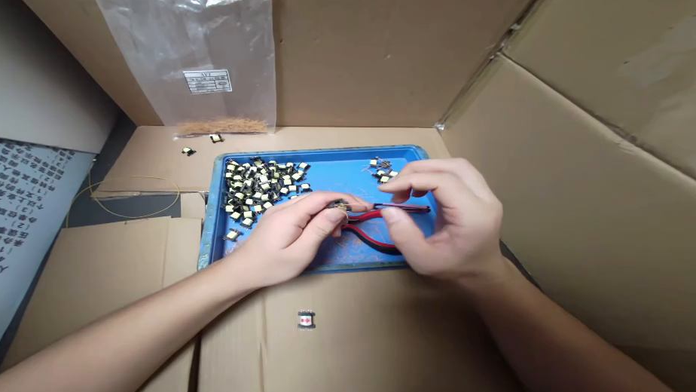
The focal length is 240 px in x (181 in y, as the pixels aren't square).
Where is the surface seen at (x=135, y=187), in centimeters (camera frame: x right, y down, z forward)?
(-32.3, -1.5, 31.0)

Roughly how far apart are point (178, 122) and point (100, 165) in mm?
161

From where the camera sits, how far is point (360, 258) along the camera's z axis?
0.314 m

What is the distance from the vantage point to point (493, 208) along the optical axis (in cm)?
18.8

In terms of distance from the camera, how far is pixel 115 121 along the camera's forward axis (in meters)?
0.372

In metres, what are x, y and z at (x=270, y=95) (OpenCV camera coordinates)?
(-0.118, -0.206, 0.344)

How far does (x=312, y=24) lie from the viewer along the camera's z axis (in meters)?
0.275

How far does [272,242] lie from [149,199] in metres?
0.253

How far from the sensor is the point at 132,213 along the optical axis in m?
0.282

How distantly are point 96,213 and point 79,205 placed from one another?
38 millimetres

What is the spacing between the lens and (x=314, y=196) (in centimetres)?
21.3

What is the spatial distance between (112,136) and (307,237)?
0.459m

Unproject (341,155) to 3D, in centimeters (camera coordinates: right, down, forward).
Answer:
(-1.1, -8.5, 38.4)

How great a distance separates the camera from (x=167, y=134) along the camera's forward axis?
1.209 feet

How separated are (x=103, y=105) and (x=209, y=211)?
1.185ft

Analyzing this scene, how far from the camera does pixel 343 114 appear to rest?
16.51 inches

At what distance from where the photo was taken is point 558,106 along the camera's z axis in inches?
11.60

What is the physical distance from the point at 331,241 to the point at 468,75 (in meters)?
0.373
